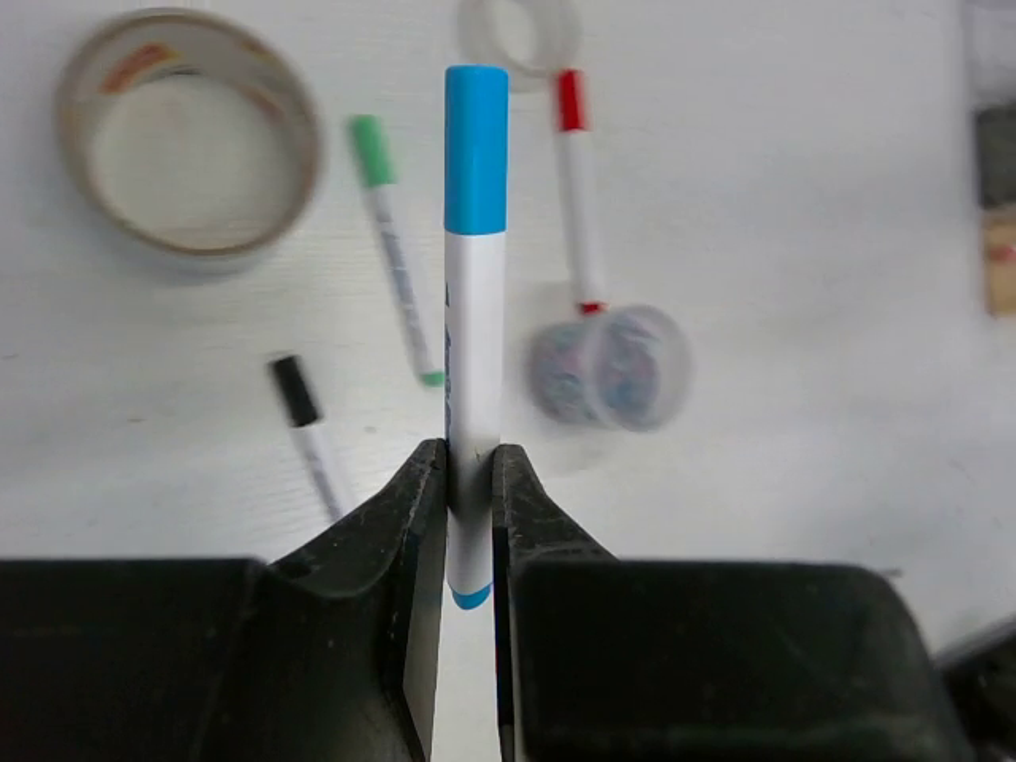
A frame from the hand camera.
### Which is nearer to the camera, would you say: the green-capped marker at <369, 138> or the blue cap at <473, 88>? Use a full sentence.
The green-capped marker at <369, 138> and the blue cap at <473, 88> differ in depth, and the closer of them is the blue cap.

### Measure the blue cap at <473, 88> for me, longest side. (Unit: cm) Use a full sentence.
In the real world, the longest dimension of the blue cap at <473, 88> is about 3.0 centimetres.

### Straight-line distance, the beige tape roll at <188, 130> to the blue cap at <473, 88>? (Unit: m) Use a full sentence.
Going straight from the beige tape roll at <188, 130> to the blue cap at <473, 88> covers 0.190 metres.

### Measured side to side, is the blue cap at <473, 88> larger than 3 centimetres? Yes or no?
No

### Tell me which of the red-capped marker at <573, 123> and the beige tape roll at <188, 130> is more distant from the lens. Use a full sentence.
Given the red-capped marker at <573, 123> and the beige tape roll at <188, 130>, the farther one from the lens is the red-capped marker.

